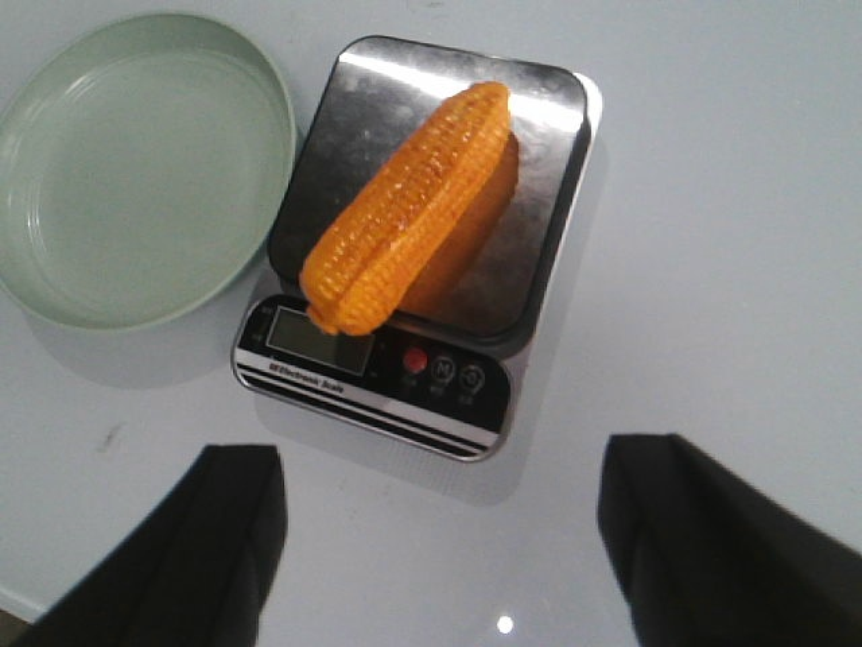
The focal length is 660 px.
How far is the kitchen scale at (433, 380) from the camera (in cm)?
33.8
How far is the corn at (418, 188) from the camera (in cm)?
29.9
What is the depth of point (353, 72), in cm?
35.6
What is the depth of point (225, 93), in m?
0.404
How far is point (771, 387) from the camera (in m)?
0.312
